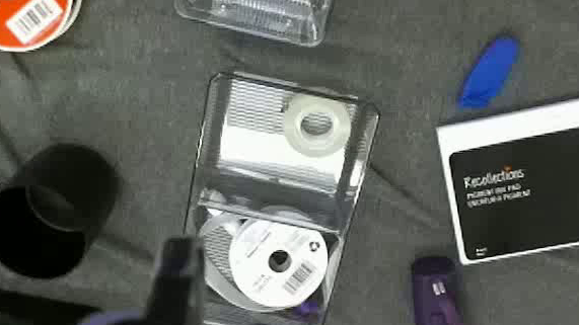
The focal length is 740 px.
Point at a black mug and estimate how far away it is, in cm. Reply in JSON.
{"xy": [37, 217], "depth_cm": 63.4}
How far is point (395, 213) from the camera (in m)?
0.641
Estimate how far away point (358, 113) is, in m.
0.605
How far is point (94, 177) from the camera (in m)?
0.605
